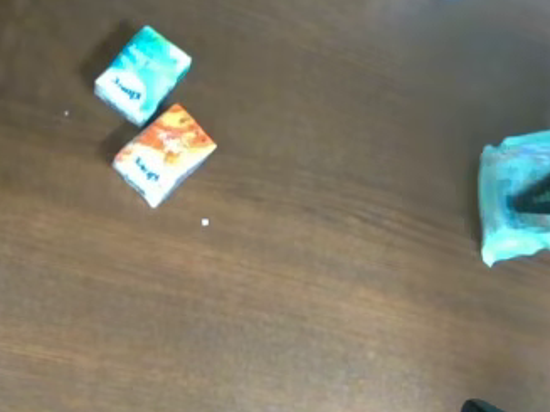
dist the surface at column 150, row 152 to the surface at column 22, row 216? roughly 4.6 inches
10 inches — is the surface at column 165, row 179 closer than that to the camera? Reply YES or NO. NO
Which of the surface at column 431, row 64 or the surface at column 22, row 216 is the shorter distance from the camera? the surface at column 22, row 216
